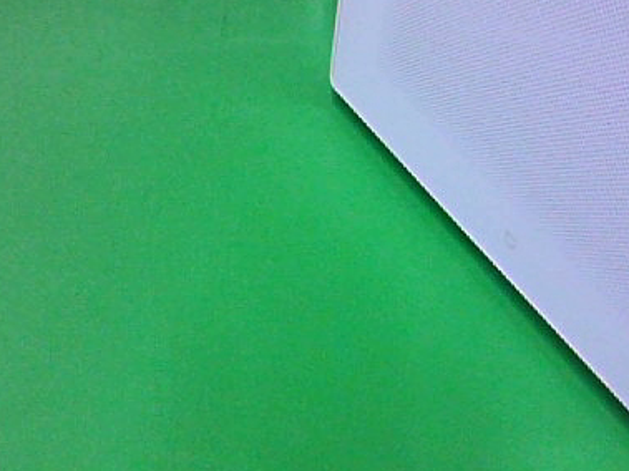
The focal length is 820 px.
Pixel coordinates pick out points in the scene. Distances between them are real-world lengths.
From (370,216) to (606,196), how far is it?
15.6cm

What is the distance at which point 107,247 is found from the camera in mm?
456

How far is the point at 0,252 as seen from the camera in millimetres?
451

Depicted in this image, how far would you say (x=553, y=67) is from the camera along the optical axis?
0.356 meters

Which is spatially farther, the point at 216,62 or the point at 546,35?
the point at 216,62

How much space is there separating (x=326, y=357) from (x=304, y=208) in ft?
0.335

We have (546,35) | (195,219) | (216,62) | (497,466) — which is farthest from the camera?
(216,62)

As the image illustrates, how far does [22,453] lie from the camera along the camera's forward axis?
0.378m

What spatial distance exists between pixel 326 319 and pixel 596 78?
0.182 m

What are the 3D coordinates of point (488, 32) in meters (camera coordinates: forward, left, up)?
(0.384, -0.082, 0.096)

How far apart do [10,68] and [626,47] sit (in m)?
0.403

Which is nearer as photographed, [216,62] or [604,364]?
[604,364]

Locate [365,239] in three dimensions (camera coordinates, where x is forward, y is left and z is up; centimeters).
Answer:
(46.9, -3.0, -0.2)

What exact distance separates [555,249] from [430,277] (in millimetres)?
76

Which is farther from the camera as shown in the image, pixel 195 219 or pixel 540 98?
pixel 195 219

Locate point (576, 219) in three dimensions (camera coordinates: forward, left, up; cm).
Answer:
(38.0, -12.2, 0.7)

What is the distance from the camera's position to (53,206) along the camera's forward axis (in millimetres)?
474

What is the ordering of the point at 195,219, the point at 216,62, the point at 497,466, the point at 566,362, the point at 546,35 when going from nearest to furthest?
1. the point at 546,35
2. the point at 497,466
3. the point at 566,362
4. the point at 195,219
5. the point at 216,62

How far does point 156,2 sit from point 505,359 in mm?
371

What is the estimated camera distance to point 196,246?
1.510 ft

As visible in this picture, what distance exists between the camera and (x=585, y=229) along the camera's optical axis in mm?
377

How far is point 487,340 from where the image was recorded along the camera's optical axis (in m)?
0.429

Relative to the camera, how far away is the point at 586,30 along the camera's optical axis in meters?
0.332
